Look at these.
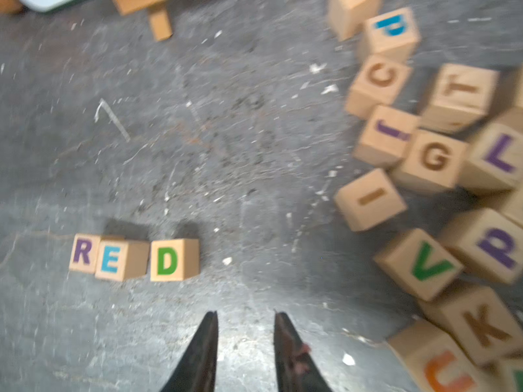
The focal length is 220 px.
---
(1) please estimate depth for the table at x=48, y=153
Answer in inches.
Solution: 9.9
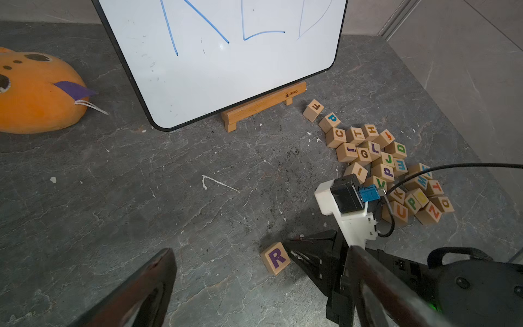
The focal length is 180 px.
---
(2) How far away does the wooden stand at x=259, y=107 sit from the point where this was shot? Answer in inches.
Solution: 13.3
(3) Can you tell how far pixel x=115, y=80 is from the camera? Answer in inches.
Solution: 13.7
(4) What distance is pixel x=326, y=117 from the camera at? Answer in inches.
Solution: 15.9
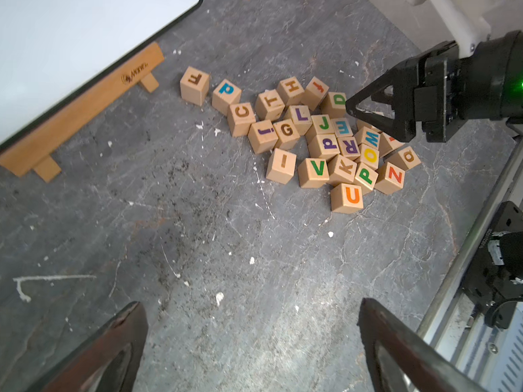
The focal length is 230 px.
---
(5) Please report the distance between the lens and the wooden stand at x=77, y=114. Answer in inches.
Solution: 8.4
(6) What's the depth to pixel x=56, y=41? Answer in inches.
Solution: 7.7
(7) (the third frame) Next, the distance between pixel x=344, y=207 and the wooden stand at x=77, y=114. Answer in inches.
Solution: 12.6
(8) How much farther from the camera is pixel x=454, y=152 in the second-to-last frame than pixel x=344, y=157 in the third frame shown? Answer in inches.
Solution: 7.8
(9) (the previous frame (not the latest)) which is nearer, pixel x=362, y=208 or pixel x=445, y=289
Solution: pixel x=445, y=289
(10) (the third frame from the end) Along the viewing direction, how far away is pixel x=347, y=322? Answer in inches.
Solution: 6.7
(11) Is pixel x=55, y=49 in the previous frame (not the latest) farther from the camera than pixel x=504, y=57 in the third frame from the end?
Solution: yes
